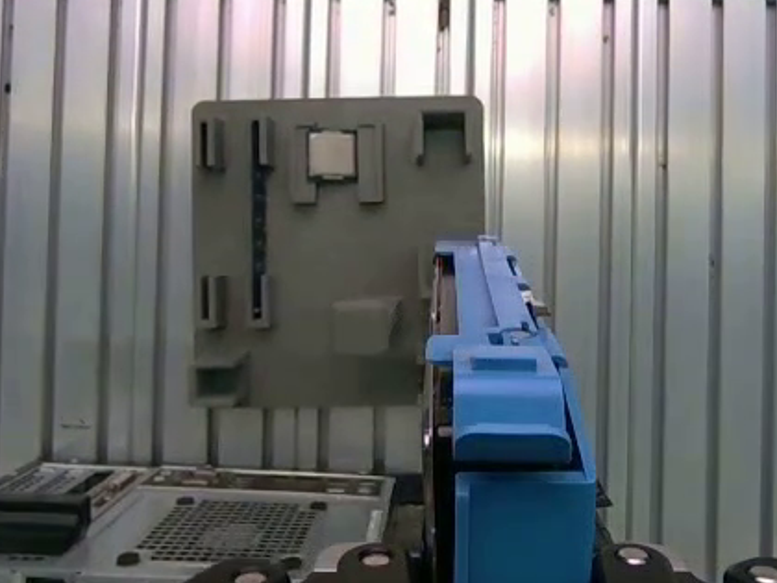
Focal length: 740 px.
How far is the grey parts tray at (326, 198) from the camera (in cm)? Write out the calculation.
Actual size ≈ 21.5 cm
Edges: (337, 100), (337, 404)
Apparent size = 404 − 100 = 304 px
Depth = focal length × actual size / apparent size = 740 × 21.5 / 304 = 52.3 cm
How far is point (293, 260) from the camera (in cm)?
52.0
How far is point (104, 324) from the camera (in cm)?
52.8
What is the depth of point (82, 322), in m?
0.528
